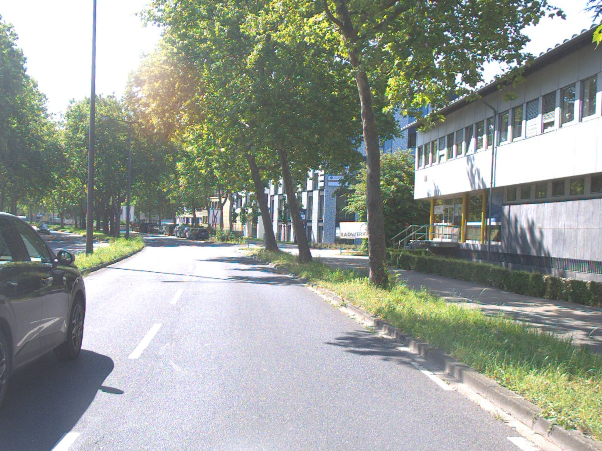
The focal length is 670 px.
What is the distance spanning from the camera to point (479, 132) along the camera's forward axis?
3630cm

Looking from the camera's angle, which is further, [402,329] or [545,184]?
[545,184]

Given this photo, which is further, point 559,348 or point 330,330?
point 330,330

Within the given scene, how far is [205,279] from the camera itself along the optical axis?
20.8 m

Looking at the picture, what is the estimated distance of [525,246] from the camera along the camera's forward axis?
1220 inches

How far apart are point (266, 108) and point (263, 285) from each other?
36.9ft

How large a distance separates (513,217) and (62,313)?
1119 inches

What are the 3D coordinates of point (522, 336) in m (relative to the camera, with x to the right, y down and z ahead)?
(3.01, 1.45, 9.28)

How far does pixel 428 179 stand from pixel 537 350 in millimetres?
36268

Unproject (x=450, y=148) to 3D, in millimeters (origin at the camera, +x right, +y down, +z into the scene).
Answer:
(8909, -4378, 40505)

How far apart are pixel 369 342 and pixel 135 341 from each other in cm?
337

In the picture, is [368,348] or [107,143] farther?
[107,143]

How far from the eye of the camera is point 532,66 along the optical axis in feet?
44.8

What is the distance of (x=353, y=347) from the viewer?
30.6ft

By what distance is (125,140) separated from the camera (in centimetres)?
7688

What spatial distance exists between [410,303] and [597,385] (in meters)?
6.81

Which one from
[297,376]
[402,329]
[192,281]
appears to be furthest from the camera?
[192,281]

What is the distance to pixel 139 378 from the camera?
6922mm

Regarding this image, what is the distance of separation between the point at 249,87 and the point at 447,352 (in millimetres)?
20937

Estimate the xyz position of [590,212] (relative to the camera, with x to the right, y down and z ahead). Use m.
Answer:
(10.81, -0.48, 25.63)

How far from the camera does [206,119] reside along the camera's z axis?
30.1m

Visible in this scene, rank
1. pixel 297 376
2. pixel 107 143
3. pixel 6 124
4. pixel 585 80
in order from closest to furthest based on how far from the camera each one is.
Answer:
pixel 297 376, pixel 585 80, pixel 6 124, pixel 107 143

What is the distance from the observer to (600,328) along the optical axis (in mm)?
12274
